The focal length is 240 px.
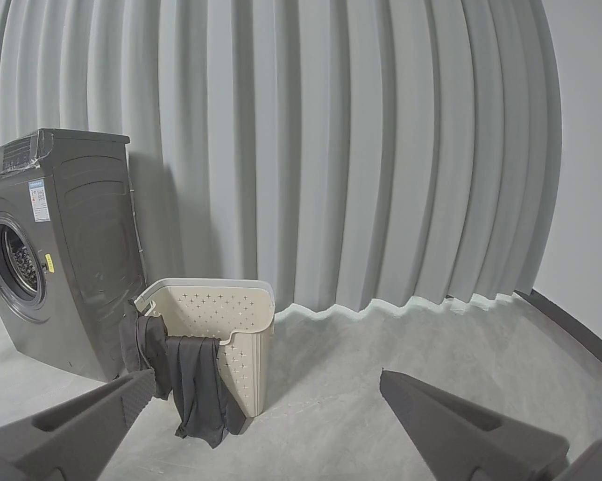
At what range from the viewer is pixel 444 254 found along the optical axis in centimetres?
115.0

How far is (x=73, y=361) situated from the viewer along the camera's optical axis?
1.824 ft

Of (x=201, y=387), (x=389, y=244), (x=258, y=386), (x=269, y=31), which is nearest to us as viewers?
(x=201, y=387)

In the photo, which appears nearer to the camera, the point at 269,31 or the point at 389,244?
the point at 269,31

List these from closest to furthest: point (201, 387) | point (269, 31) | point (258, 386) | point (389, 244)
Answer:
point (201, 387) → point (258, 386) → point (269, 31) → point (389, 244)

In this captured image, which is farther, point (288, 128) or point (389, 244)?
point (389, 244)

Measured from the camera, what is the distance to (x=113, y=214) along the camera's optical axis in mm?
685

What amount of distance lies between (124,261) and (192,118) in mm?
641

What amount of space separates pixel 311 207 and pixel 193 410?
0.86m

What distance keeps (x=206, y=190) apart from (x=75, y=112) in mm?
798

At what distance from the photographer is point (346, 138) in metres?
0.98

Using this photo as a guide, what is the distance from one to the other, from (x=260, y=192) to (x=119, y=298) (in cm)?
70.6

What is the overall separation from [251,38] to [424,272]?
4.422 feet

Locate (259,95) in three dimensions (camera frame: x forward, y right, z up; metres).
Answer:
(0.890, -0.152, 0.590)

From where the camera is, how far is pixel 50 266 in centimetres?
45.1

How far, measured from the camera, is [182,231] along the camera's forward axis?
97.9 cm

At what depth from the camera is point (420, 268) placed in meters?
1.21

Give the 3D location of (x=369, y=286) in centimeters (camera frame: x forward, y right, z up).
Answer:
(115.9, 33.3, -21.8)

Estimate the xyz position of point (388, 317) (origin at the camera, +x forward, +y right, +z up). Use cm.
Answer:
(117.5, 45.0, -38.2)

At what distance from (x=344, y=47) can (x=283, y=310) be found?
1.22m

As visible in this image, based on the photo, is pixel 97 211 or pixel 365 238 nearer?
pixel 97 211

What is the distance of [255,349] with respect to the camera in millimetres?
518

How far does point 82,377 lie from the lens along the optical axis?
0.59 metres
